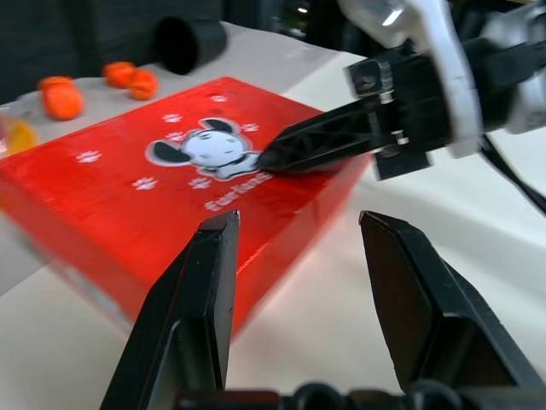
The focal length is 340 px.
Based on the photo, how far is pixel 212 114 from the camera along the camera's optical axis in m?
0.259

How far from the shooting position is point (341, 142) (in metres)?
0.175

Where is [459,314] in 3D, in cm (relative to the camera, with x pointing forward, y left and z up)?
(6.1, -3.4, -2.0)

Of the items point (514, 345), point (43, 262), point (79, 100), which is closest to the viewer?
point (514, 345)

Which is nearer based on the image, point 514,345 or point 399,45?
point 514,345

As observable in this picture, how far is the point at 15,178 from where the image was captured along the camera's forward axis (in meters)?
0.169

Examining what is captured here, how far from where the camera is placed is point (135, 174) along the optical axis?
187 millimetres

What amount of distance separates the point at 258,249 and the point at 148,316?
3.88 inches

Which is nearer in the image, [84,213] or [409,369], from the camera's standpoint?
[409,369]

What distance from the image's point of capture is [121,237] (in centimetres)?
15.1

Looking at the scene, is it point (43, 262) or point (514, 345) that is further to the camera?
point (43, 262)

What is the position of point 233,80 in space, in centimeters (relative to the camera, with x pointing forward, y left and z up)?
(32.2, 3.9, 12.3)

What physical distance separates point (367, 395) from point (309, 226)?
0.156m

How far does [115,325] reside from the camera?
0.629 feet

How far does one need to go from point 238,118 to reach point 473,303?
0.744 feet

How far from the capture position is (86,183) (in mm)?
176

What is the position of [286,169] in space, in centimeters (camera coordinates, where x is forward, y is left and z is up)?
(20.6, -0.8, 2.4)

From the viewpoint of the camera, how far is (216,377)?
0.225 feet

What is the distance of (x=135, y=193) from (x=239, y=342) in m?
0.100

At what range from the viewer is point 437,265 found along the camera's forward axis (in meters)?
0.069

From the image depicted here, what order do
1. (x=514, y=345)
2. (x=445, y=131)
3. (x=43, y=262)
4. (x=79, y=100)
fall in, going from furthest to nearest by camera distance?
1. (x=79, y=100)
2. (x=43, y=262)
3. (x=445, y=131)
4. (x=514, y=345)

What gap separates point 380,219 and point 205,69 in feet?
1.594

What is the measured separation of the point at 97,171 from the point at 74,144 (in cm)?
3.2
